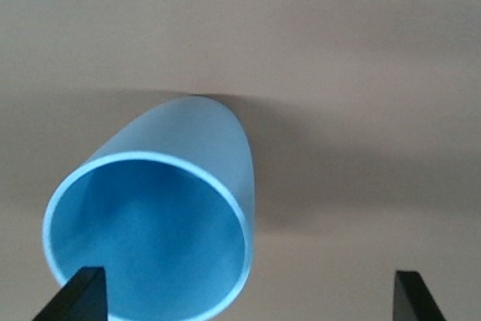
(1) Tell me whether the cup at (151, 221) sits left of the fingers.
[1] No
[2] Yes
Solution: 2
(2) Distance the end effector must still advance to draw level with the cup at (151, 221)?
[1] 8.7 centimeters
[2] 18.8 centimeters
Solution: 1
